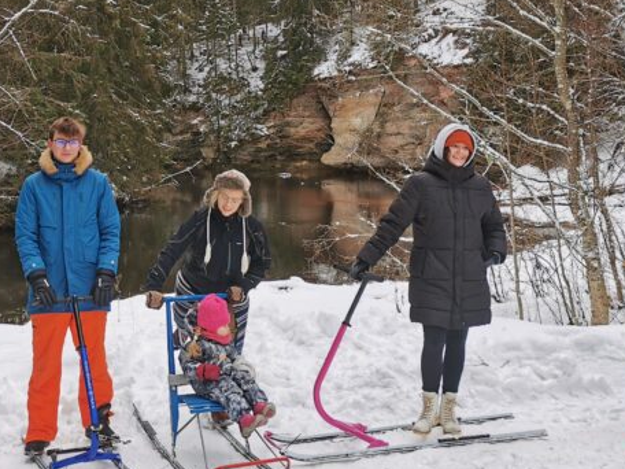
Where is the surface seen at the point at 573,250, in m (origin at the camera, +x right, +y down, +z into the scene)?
(3.03, 0.15, 9.15)

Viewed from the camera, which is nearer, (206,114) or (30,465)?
(30,465)

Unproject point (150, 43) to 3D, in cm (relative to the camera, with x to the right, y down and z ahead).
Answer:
(-659, -780, 2749)

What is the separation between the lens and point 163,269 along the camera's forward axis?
17.1 ft

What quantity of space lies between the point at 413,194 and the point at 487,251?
668 millimetres

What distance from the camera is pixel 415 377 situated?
645 cm

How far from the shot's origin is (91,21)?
21.0m

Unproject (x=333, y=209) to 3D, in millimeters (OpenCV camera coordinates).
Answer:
(657, -977, 26281)

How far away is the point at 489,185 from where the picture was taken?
17.6 feet

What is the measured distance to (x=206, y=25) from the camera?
40033 millimetres

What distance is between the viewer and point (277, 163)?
37741mm

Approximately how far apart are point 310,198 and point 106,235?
24.2 m

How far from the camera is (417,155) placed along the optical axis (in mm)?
15788

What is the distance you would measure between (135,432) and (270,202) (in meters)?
23.0

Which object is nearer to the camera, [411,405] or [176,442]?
[176,442]

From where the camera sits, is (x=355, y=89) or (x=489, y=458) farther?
(x=355, y=89)

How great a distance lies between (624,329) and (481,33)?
221 inches

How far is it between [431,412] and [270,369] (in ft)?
5.86

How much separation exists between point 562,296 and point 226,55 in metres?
34.1

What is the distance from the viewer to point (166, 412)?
228 inches

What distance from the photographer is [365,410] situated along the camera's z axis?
5925 millimetres

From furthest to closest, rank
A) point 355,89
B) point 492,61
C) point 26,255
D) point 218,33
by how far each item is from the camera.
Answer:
point 218,33 > point 355,89 > point 492,61 > point 26,255

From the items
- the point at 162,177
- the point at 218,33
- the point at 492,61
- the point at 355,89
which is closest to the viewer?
the point at 492,61
